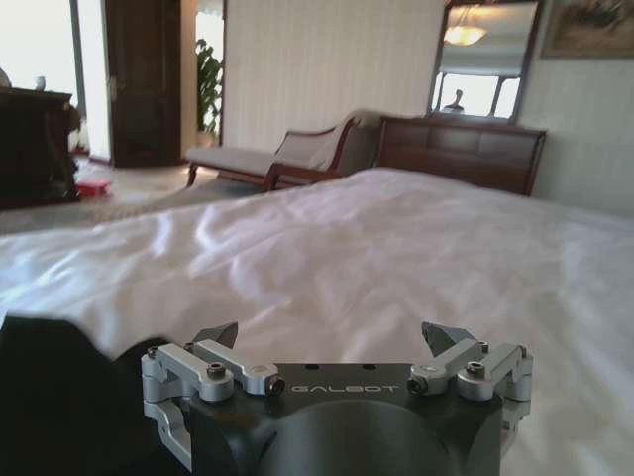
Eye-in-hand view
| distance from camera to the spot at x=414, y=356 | 0.36 meters |
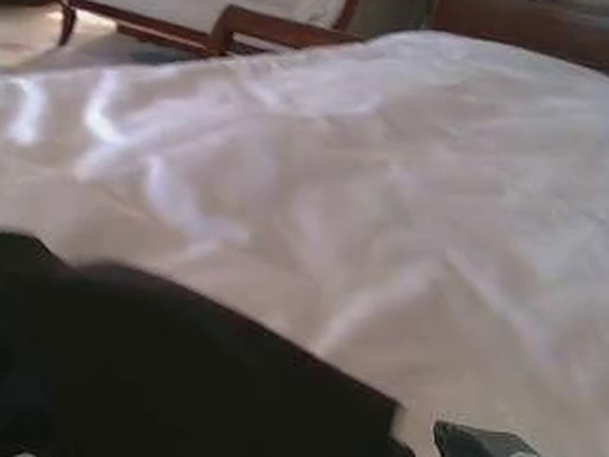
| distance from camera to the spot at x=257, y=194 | 0.53 meters |
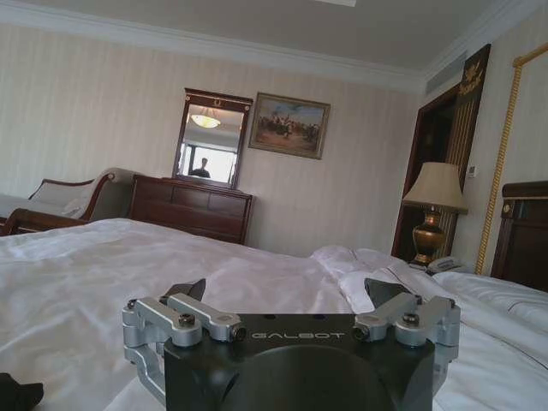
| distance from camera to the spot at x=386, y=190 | 3.63 meters |
